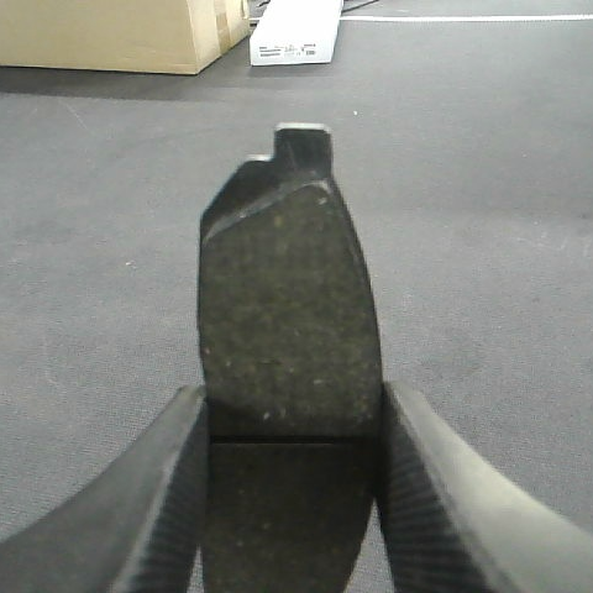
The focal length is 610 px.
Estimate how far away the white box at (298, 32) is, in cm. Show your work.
True size ≈ 14.5 cm
Endpoints: (253, 32), (336, 32)
Size in the image = 336 − 253 = 83 px
Distance = focal length × true size ÷ size in the image = 610 × 14.5 ÷ 83 = 106.6 cm
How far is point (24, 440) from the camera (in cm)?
43.2
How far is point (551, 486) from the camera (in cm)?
37.1
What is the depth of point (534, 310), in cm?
50.0
